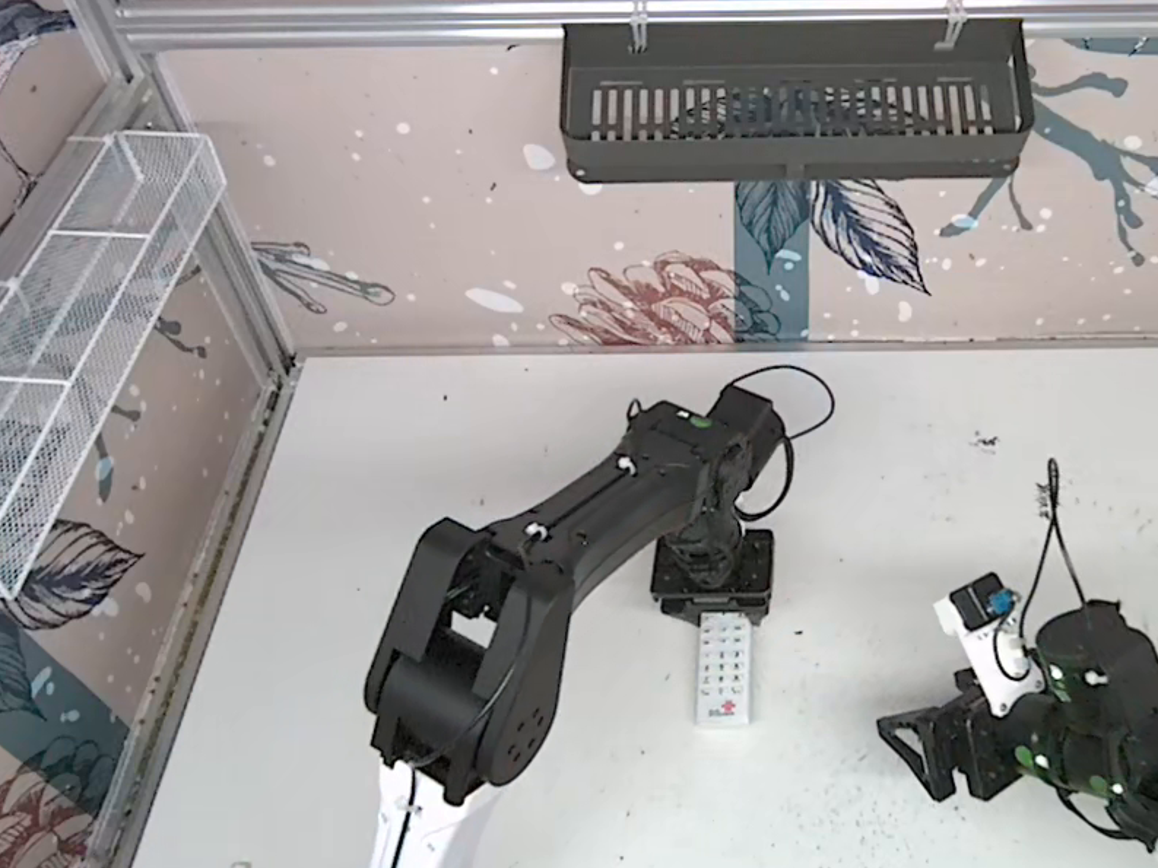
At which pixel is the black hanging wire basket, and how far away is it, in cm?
(634, 108), 97.3 cm
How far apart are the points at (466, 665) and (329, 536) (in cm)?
57.5
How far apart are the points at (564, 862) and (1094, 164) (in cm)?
85.9
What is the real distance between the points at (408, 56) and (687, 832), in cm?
77.3
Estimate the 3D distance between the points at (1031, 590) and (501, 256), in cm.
73.5
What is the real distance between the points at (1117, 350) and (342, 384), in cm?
92.1
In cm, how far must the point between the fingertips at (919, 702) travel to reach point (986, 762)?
10.8
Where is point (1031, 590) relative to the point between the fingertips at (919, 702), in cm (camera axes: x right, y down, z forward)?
6.0, -10.4, -10.2
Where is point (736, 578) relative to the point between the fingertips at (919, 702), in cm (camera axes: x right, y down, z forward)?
-14.4, -9.2, 4.5
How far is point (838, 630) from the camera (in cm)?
100.5
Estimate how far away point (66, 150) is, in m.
0.913
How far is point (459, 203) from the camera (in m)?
1.152
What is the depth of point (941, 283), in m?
1.244
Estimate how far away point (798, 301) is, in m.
1.254
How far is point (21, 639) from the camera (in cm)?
86.1
